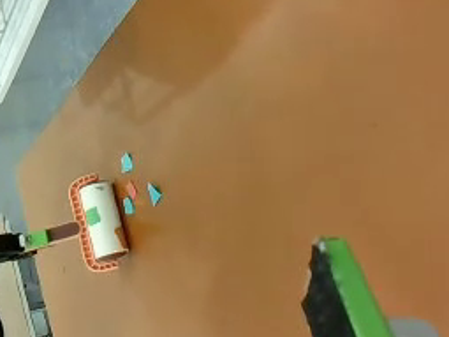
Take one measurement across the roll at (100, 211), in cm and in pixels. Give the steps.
Real span ~ 10.6 cm
Edges: (95, 184), (111, 258)
Apparent span = sqrt((111 - 95)**2 + (258 - 184)**2) = 76 px
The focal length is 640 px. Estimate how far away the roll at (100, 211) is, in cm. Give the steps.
Distance = focal length * real span / apparent span = 640 * 10.6 / 76 = 89.3 cm
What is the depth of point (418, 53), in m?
0.414
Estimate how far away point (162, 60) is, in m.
0.749
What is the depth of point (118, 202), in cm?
91.3
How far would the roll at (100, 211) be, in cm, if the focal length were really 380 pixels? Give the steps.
Distance = focal length * real span / apparent span = 380 * 10.6 / 76 = 53.0 cm
